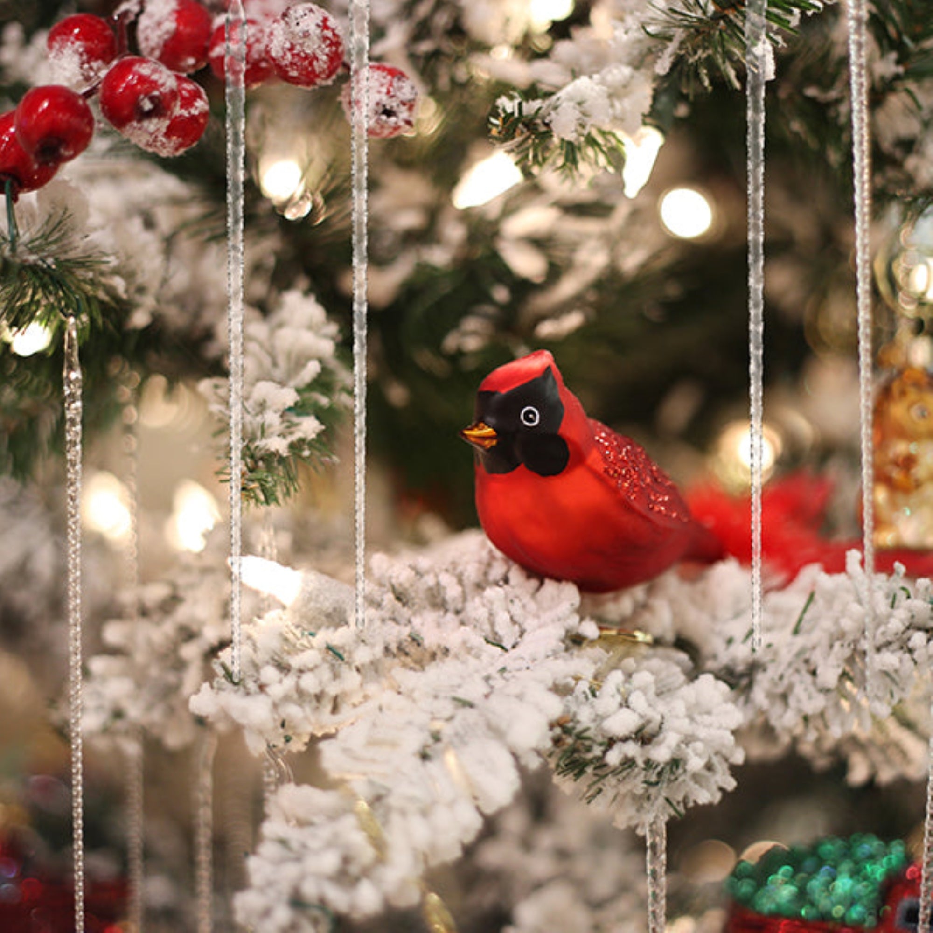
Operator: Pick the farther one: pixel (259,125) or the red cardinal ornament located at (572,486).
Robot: Farther: pixel (259,125)
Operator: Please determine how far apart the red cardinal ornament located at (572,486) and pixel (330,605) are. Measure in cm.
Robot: roughly 6.2cm
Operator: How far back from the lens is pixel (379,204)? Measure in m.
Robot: It's 0.398m away.
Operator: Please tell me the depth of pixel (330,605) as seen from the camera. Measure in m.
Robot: Pixel (330,605) sits about 0.315m away.
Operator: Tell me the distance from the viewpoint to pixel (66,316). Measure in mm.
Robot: About 317mm from the camera.
